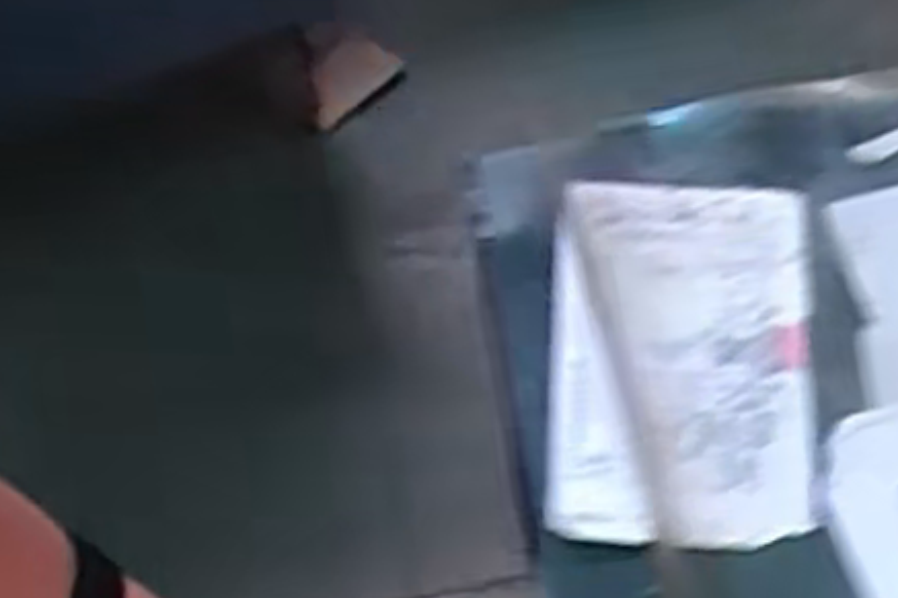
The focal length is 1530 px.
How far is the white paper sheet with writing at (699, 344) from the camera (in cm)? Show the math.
Edge pixels: (694, 189), (696, 548)
Actual size ≈ 14.6 cm
Apparent size = √((696 - 694)² + (548 - 189)²) = 359 px
Depth = focal length × actual size / apparent size = 1530 × 14.6 / 359 = 62.2 cm
